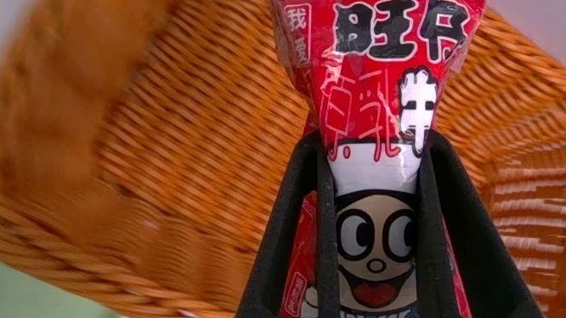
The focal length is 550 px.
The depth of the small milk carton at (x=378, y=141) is 11.0 cm.
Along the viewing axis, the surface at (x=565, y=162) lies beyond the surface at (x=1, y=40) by 4.4 cm.
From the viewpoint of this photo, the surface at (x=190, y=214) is 28.6 cm away.
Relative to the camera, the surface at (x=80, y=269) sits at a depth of 19.3 cm.
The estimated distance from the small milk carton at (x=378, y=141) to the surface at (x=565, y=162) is 25.8 cm.
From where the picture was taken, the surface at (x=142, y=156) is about 28.0 cm away.
